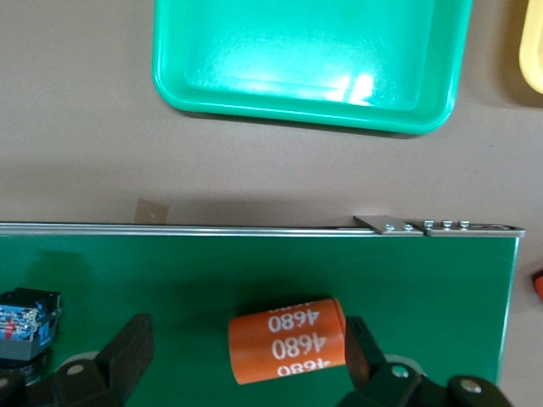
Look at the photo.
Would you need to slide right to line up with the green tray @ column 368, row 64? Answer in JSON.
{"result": true}
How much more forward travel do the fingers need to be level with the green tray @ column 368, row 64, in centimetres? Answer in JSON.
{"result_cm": 14.7}
